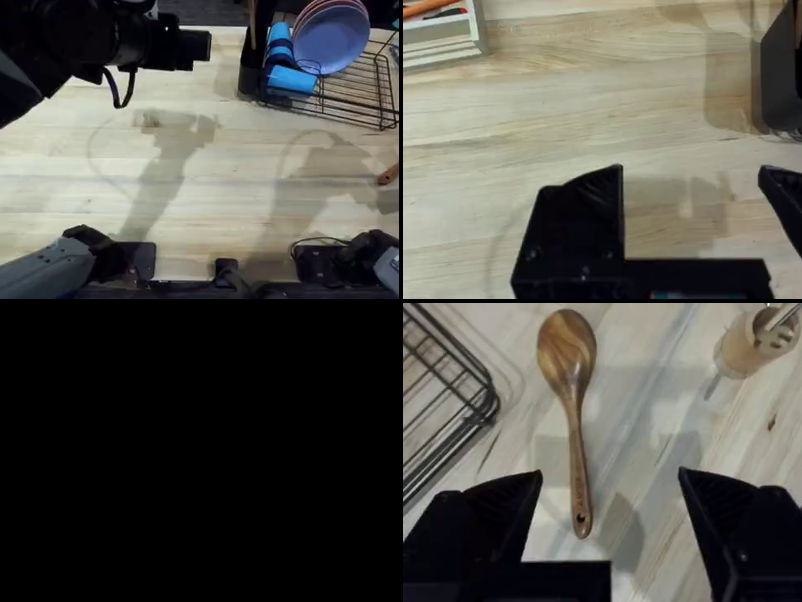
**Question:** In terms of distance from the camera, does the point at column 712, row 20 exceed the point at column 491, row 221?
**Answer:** yes

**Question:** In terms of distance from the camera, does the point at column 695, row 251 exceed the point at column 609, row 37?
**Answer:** no

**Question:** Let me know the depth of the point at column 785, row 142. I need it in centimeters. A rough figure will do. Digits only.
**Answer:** 44

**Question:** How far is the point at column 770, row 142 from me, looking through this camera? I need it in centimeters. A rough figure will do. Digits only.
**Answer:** 44

